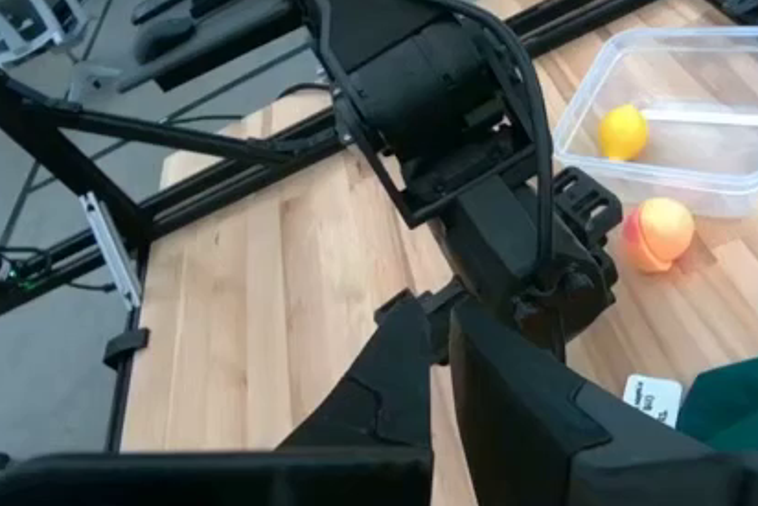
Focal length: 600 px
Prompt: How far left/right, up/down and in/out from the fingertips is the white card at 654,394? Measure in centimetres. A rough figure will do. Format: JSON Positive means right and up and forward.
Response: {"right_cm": 19, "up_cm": -20, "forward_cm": 25}

